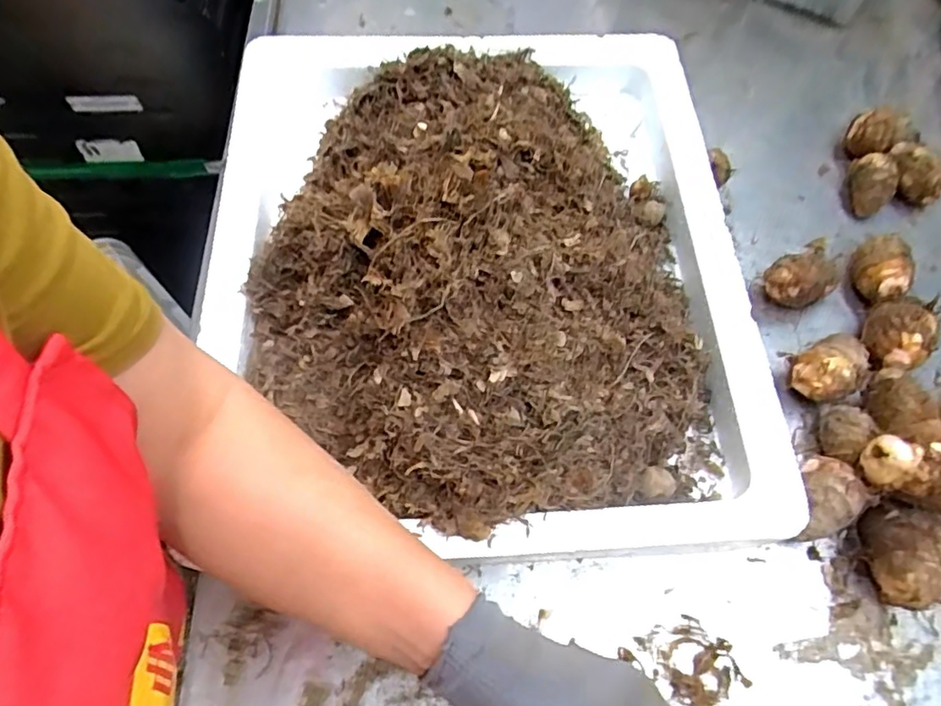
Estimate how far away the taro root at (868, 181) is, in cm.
52.1
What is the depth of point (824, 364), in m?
0.411
